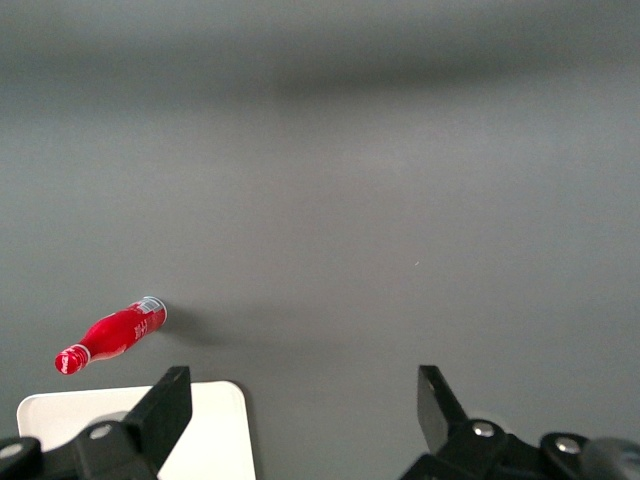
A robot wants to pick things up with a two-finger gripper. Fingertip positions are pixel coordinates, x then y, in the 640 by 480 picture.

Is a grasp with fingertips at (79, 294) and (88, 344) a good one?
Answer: No

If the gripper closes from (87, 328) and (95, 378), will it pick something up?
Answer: Yes

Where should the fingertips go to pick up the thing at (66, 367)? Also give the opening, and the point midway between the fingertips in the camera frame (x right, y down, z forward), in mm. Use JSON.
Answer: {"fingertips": [[75, 337], [93, 366]], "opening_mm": 40, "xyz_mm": [-285, 133, 453]}

